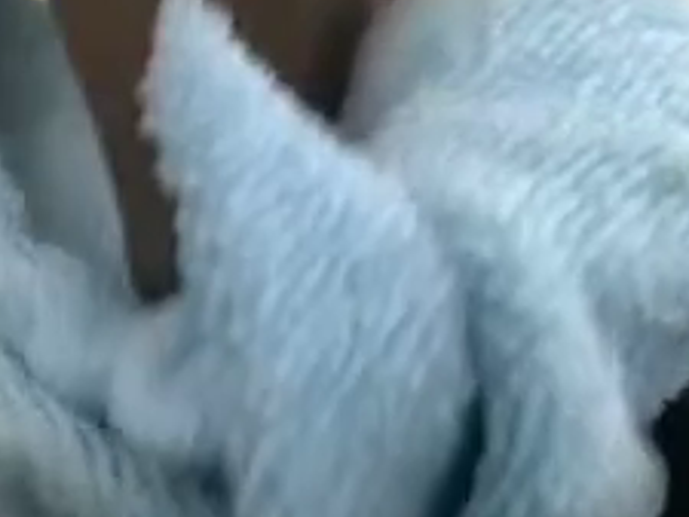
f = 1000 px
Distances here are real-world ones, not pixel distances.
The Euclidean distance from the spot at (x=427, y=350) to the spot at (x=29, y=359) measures three centimetres.
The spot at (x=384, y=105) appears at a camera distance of nine centimetres.
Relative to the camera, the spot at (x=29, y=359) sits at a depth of eight centimetres.
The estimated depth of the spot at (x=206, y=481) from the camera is eight centimetres.
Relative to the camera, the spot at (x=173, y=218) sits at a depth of eight centimetres.
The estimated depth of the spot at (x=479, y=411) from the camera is eight centimetres.
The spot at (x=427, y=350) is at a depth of eight centimetres.
